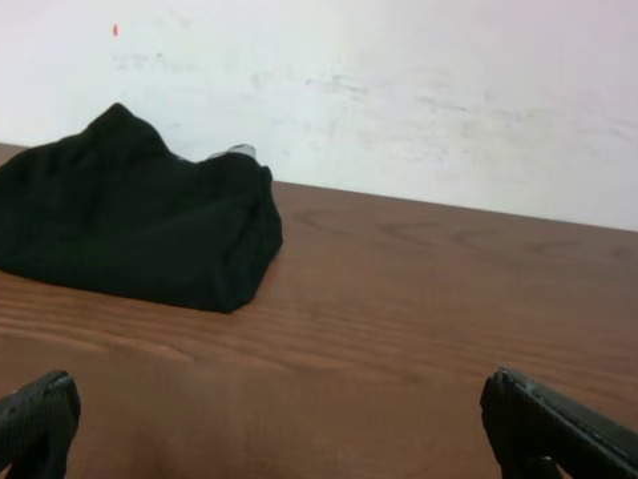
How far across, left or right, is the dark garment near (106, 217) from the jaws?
Should be 16.9 cm to the left.
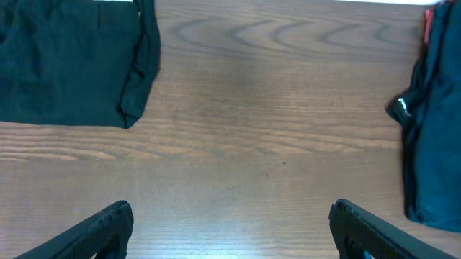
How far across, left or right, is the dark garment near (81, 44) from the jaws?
Should be 26.0 cm to the left.
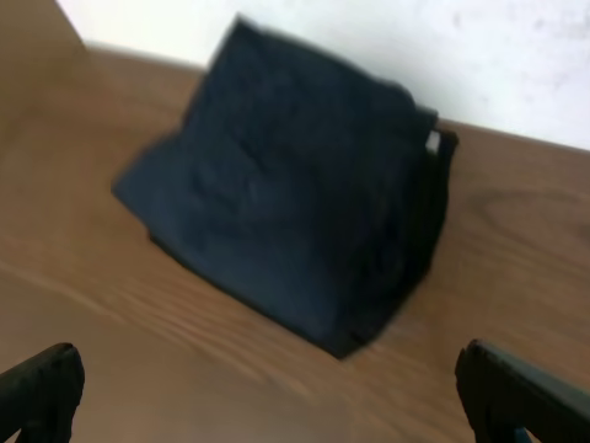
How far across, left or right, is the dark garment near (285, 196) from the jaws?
Should be 1.5 cm to the right.
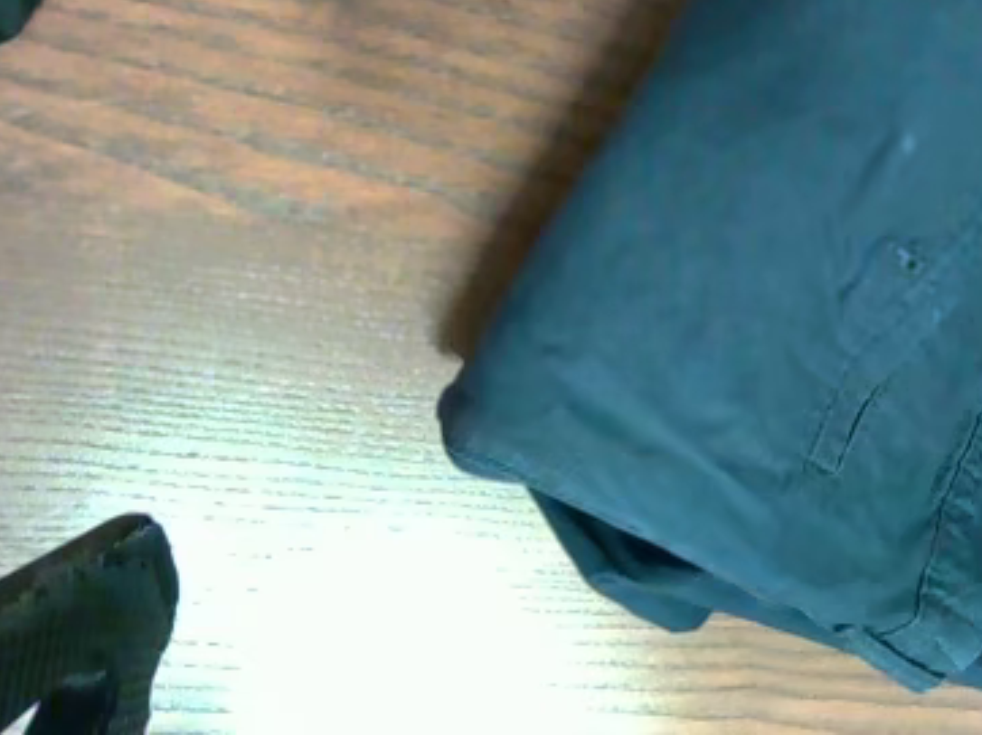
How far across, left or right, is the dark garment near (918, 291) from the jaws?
Should be 10.8 cm to the right.
